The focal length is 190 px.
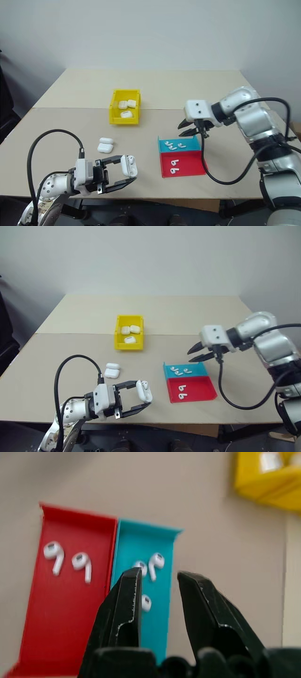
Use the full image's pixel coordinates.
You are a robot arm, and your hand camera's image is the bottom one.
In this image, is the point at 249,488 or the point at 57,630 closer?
the point at 57,630

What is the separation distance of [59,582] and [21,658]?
2.98 inches

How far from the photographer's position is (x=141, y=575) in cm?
8.7

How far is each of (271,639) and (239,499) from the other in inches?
7.88

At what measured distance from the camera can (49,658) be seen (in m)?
0.176

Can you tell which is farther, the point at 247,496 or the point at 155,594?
the point at 247,496

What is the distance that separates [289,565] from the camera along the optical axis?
0.911 feet

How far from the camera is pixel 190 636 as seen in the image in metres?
0.082

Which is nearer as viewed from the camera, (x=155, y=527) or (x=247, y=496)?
(x=155, y=527)

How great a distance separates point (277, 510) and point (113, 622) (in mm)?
326

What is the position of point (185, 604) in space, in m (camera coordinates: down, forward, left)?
(0.019, 0.090, -0.018)

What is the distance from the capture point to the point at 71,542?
0.649ft

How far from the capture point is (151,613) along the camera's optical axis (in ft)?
0.686

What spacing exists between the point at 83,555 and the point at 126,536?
51mm

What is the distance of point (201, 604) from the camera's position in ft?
0.228

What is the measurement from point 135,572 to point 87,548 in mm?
133

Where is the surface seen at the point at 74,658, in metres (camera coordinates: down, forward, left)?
(0.092, 0.181, 0.073)

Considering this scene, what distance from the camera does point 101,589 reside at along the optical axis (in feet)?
0.647

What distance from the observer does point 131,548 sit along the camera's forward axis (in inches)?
8.39

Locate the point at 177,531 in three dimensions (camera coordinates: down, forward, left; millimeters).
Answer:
(-36, 210, -33)

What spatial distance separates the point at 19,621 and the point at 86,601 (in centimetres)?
6.4
